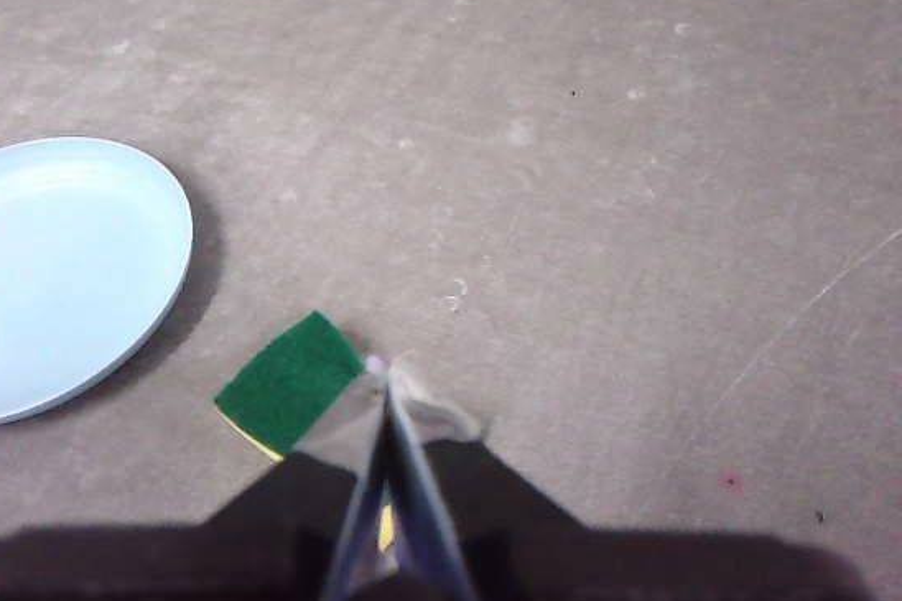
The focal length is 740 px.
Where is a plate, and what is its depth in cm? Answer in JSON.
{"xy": [13, 277], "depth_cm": 44.2}
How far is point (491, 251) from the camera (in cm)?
43.6
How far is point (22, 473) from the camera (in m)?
0.37
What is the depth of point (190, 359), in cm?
40.3
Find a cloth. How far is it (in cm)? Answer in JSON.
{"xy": [287, 386], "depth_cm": 34.7}
